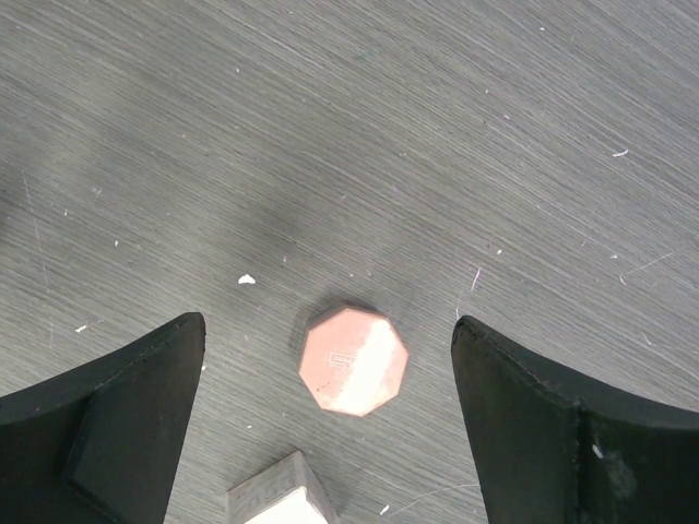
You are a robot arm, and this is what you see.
### How much distance separates the camera from point (79,373)? Use a full sentence.
In this image, the depth of point (79,373) is roughly 9.3 cm.

### Please tell me the depth of point (381,464) as seen from the camera. Use a full sentence.
From the lens, point (381,464) is about 32.2 cm away.

### Estimate the real-world distance between point (341,57) and point (157,51). Use a full sentence.
The distance separating point (341,57) and point (157,51) is roughly 11.4 cm.

### Quick one: depth of point (276,259)? Use a full sentence.
In camera coordinates, point (276,259) has a depth of 30.4 cm.

